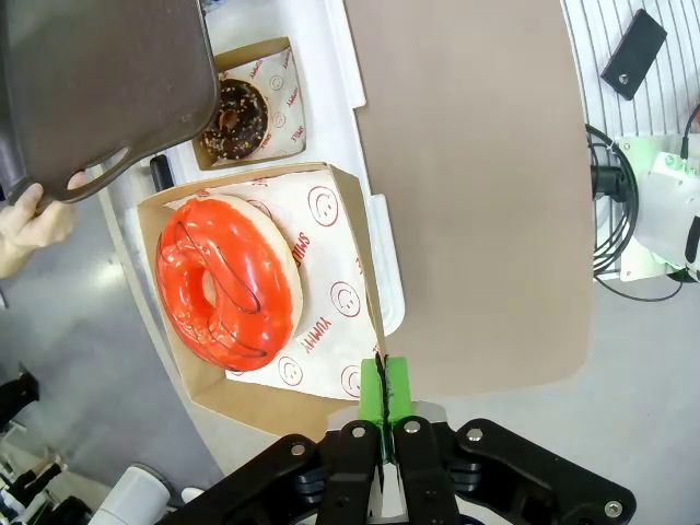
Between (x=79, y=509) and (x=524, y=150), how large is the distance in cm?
508.0

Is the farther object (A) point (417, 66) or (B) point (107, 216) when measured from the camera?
(B) point (107, 216)

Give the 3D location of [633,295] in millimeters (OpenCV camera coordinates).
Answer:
(520, 51, 592)

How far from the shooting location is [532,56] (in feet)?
1.180

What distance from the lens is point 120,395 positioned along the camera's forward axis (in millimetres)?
2111

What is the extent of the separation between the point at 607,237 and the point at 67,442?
400.7cm

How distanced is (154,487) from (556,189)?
3.091m

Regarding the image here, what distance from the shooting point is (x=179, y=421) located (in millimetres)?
2052

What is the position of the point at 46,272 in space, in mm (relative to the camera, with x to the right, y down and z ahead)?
(-1786, 30, 1863)

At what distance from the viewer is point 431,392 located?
1.817ft

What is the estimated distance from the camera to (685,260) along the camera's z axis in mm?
383

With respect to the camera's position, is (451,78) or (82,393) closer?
(451,78)

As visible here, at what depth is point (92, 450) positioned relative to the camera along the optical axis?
2582mm

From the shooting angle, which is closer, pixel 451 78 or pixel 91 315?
pixel 451 78

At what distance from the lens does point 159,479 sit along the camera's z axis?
2.444m

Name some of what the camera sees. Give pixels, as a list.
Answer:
- brown card tray (251, 406)

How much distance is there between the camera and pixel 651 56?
1.346 feet

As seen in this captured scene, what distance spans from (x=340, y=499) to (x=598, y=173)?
582mm
